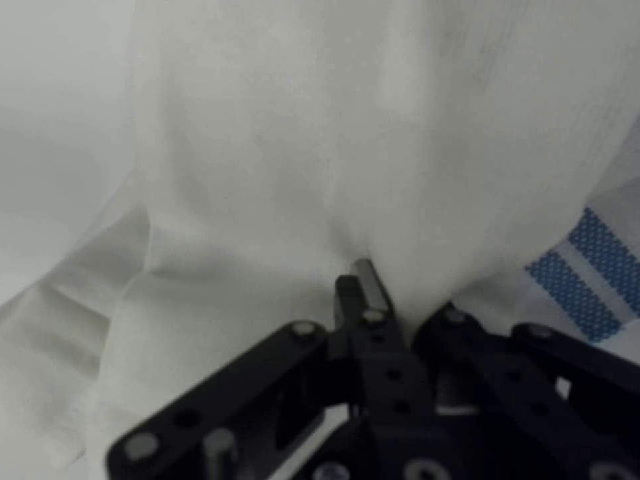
What's the range from the camera to the towel seen at (265,133)?
Its depth is about 6.1 inches.
